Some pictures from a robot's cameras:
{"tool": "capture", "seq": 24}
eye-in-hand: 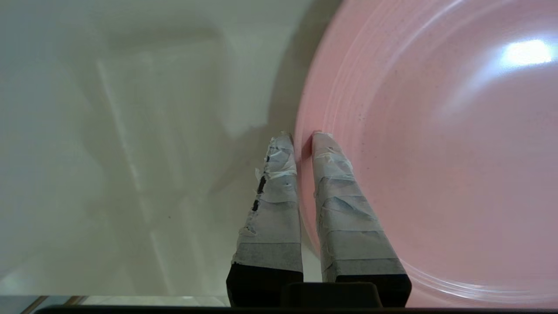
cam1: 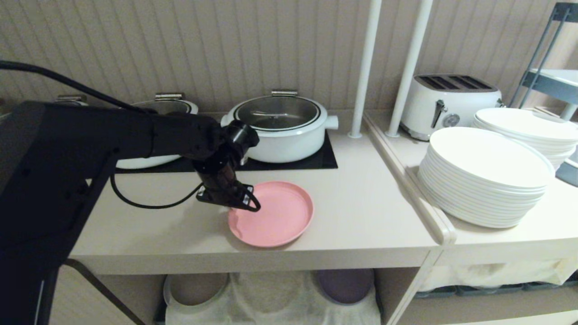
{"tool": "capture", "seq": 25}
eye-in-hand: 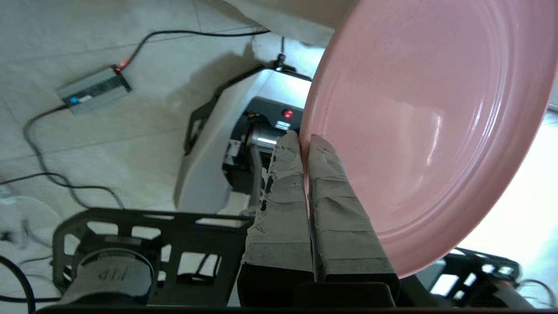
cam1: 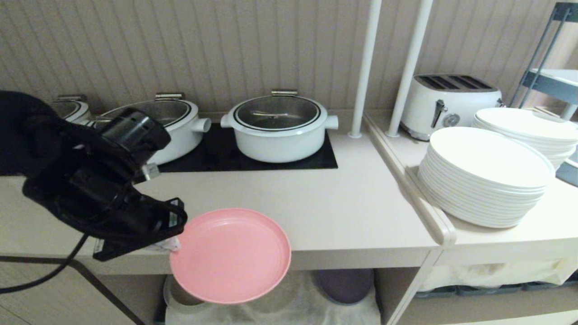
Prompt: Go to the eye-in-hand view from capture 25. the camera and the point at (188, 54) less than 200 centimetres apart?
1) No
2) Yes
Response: 2)

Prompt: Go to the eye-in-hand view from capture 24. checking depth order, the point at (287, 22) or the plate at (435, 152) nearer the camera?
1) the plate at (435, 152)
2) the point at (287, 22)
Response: 2)

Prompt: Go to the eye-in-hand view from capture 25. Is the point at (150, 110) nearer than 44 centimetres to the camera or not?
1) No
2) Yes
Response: 1)

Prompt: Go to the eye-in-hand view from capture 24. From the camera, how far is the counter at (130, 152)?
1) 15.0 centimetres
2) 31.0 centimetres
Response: 1)

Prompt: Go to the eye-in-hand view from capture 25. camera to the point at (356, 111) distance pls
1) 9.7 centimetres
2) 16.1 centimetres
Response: 2)

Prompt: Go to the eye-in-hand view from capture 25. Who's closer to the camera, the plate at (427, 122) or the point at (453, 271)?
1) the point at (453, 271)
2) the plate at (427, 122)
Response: 2)

